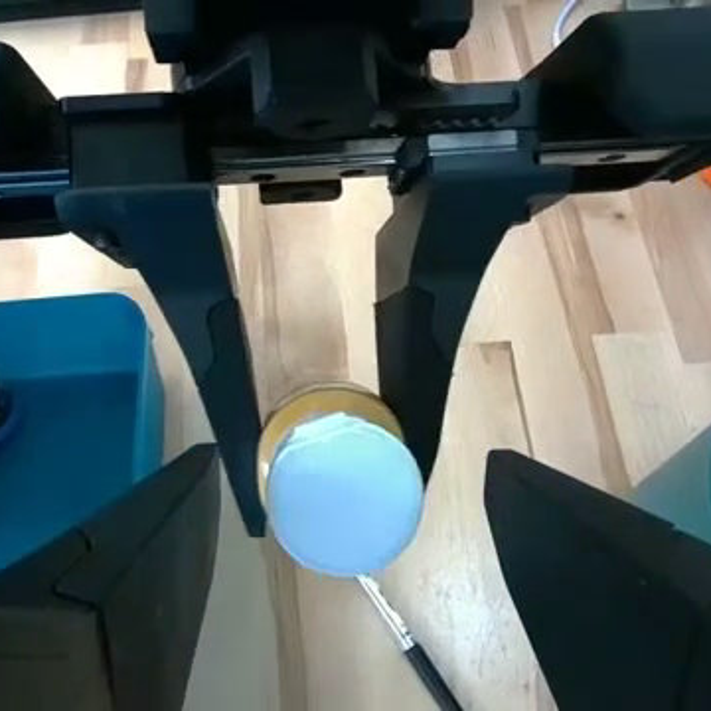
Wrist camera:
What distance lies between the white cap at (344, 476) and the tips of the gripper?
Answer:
3 millimeters in a straight line.
